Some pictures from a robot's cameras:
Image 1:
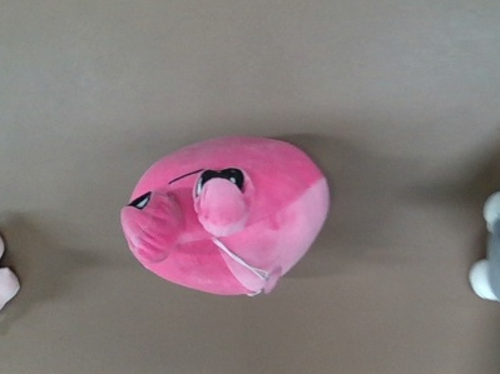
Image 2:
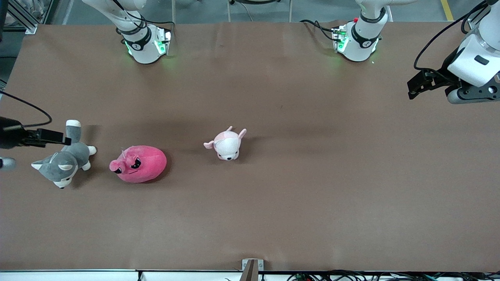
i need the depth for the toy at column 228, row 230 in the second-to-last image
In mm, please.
About 341 millimeters.
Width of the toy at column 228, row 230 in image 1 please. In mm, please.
About 150 millimeters.
